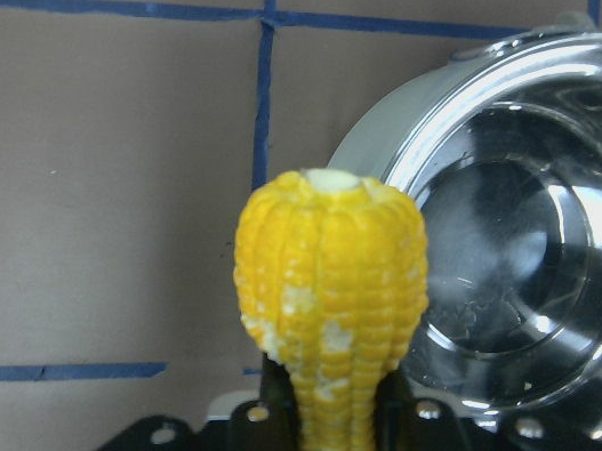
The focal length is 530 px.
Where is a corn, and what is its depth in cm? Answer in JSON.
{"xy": [331, 259], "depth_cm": 13.3}
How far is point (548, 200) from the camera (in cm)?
35.9
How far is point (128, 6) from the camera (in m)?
0.349
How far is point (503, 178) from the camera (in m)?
0.356
